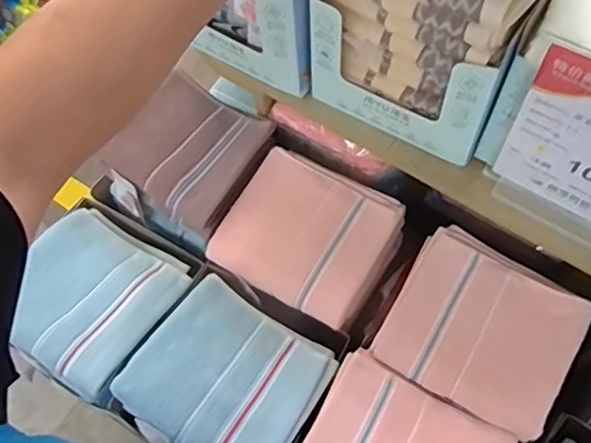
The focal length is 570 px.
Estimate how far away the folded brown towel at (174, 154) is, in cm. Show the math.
Edges: (138, 113), (243, 188)
Real span ≈ 16.5 cm
Apparent span = √((243 - 138)² + (188 - 113)²) = 129 px
Distance from the camera = focal length · real span / apparent span = 570 · 16.5 / 129 = 72.9 cm
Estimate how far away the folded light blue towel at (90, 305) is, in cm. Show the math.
Edges: (133, 237), (34, 362)
Real span ≈ 19.1 cm
Apparent span = √((133 - 34)² + (362 - 237)²) = 159 px
Distance from the camera = focal length · real span / apparent span = 570 · 19.1 / 159 = 68.5 cm
